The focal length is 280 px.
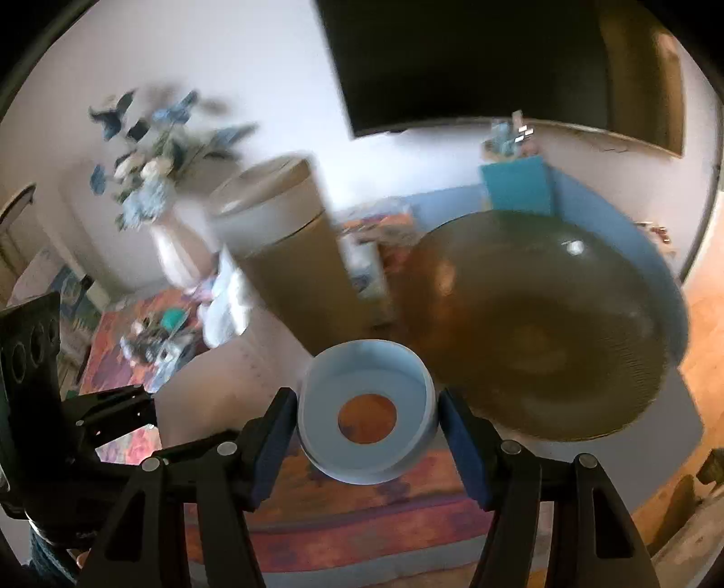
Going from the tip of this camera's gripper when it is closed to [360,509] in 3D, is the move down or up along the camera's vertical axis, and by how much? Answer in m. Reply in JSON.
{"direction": "down", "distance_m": 0.113}

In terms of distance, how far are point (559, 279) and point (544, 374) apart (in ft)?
0.424

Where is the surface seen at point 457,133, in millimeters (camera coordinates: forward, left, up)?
(409, -171, 346)

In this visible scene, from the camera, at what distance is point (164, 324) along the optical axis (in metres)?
0.375

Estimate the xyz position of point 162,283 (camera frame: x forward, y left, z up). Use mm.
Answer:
(507, 457, 85)

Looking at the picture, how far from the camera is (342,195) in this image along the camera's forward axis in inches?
19.35

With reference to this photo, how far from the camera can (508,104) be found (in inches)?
11.19

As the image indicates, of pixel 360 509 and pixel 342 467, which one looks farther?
pixel 360 509

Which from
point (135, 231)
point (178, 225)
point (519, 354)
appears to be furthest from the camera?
point (135, 231)

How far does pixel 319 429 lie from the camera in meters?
0.111

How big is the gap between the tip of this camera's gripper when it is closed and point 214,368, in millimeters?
82

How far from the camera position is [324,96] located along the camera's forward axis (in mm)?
344

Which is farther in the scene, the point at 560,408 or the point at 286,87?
the point at 286,87

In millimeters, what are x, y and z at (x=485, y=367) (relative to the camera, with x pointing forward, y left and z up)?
(237, -110, -42)

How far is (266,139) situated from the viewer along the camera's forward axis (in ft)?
1.264

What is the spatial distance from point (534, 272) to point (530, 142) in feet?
0.673

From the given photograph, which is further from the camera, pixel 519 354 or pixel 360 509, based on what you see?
pixel 519 354

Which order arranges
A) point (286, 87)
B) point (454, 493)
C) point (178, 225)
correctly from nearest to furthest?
point (454, 493)
point (286, 87)
point (178, 225)

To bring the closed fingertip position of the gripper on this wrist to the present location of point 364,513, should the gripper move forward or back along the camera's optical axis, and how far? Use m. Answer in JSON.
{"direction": "forward", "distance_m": 0.053}

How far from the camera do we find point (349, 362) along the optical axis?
12.9 cm

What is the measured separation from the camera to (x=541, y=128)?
389mm

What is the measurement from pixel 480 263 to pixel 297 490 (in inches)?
12.09

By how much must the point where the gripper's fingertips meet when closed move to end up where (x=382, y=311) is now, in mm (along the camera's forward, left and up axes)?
(142, -16, 45)

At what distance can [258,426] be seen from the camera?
0.279 feet

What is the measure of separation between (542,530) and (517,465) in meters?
0.167

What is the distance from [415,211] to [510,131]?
8.78 inches

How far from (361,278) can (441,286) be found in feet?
0.262
